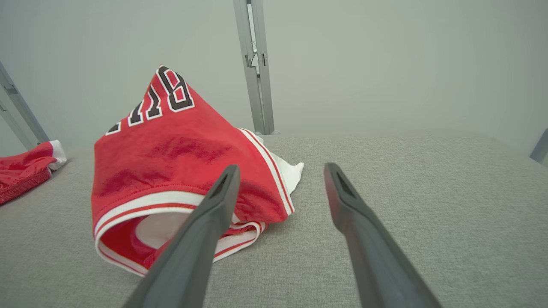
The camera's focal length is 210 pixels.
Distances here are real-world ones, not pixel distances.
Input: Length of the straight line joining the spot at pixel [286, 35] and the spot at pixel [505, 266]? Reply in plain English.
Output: Somewhere around 65.4 cm.
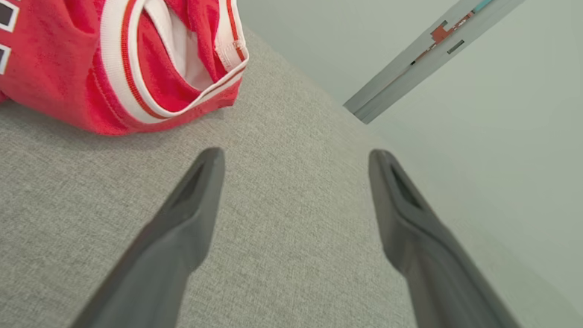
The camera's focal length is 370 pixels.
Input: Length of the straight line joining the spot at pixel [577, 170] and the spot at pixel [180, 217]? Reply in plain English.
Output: Somewhere around 100.1 cm.
